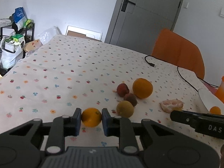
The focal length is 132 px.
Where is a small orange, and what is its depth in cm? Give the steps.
Position in the image: (91, 117)
Endpoints: (91, 107), (91, 127)
Apparent size = 127 − 107 = 20 px
Physical size ≈ 2.2 cm
Distance = focal length × physical size / apparent size = 132 × 2.2 / 20 = 14.5 cm
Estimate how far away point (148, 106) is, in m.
0.235
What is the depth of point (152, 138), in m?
0.067
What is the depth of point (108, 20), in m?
1.534
